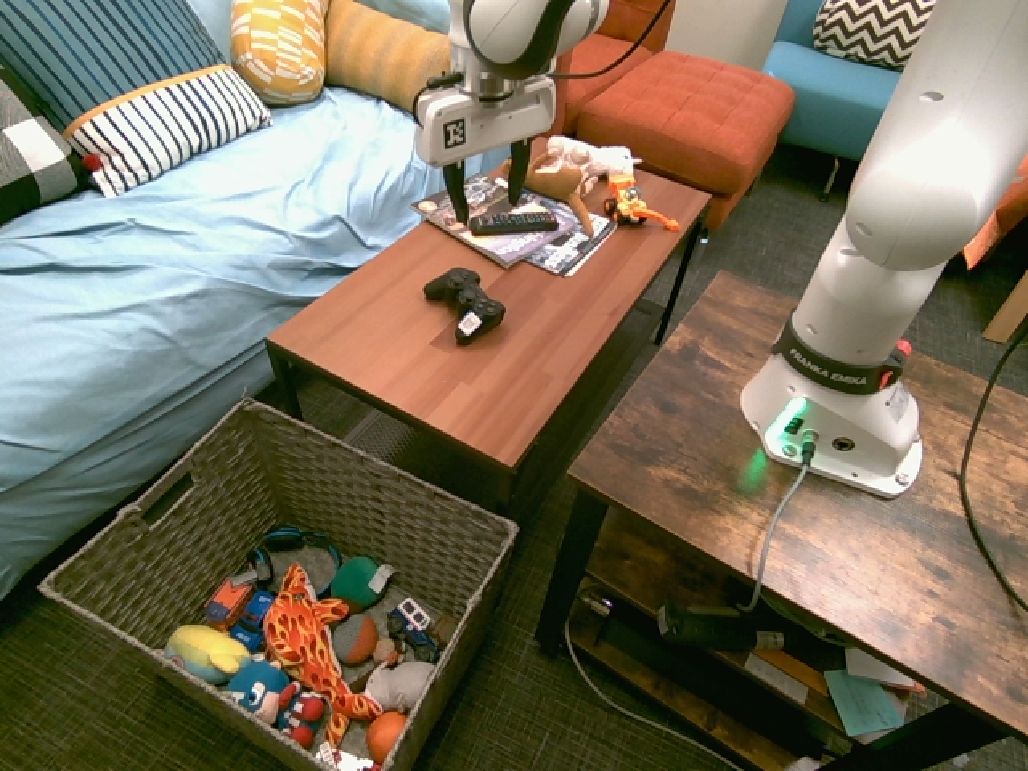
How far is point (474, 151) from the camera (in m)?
0.78
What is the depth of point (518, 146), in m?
0.83
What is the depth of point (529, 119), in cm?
80.6
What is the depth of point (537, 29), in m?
0.56
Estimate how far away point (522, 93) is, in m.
0.78
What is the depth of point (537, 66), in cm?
59.6
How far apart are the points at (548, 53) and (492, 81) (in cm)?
14.4
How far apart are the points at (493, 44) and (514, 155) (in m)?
0.26
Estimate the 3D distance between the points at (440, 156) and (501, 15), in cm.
20.9
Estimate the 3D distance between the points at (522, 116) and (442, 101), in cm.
12.6
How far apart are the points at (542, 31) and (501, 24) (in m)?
0.04
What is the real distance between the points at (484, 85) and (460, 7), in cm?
8.1
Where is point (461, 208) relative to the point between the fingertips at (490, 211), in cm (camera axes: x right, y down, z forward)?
-3.6, 0.8, -4.6
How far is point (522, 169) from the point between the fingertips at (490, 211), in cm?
7.1
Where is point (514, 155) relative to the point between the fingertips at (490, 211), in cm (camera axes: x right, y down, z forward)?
3.3, -6.5, -3.5
